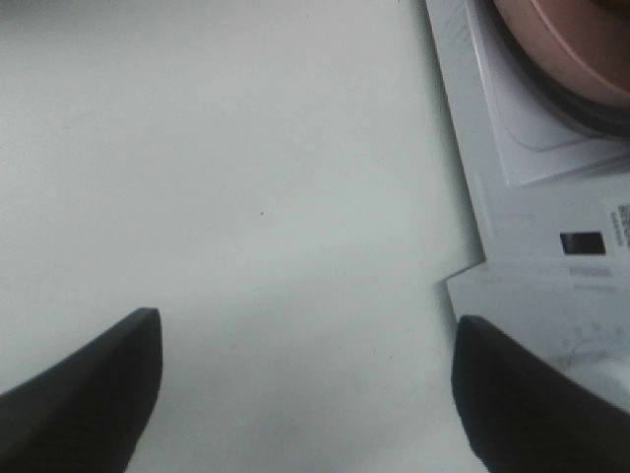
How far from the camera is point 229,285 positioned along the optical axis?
0.802 ft

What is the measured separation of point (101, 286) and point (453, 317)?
203 millimetres

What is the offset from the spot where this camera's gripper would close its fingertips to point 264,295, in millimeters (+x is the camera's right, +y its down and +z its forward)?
(-26, 8, 132)

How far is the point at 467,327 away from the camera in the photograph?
4.79 inches

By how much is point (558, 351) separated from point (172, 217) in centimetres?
19.2

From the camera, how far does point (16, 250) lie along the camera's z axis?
20.7 centimetres

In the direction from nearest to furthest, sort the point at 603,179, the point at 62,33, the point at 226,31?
the point at 603,179 < the point at 62,33 < the point at 226,31

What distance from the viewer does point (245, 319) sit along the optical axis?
0.810 feet

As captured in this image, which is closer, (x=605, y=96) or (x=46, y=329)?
(x=46, y=329)

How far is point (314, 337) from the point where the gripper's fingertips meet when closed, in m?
0.147

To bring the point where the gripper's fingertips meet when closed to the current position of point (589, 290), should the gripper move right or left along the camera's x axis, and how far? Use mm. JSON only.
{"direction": "right", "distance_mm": 117}

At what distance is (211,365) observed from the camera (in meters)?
0.238

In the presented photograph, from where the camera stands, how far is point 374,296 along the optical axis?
282 mm

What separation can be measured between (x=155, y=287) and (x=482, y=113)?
181 mm

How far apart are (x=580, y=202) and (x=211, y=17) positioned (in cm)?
19.5

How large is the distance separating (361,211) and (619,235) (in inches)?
5.01

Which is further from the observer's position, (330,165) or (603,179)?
(330,165)

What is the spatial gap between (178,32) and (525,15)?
0.168 meters

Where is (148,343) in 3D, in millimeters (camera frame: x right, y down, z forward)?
(-34, 26, 102)

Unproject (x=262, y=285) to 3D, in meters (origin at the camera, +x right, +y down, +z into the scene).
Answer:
(-0.027, 0.034, 0.252)

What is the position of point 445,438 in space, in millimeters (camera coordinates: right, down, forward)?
(78, 132, 298)

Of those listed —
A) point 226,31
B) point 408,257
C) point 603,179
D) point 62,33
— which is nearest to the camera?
point 603,179

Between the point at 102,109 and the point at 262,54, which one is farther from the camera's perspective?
the point at 262,54

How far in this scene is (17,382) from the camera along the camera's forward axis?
202 mm

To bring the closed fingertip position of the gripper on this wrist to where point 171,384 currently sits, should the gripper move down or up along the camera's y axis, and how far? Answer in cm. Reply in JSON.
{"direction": "down", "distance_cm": 4.6}

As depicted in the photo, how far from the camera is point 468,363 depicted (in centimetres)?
11.8

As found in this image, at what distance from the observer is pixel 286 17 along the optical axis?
270mm
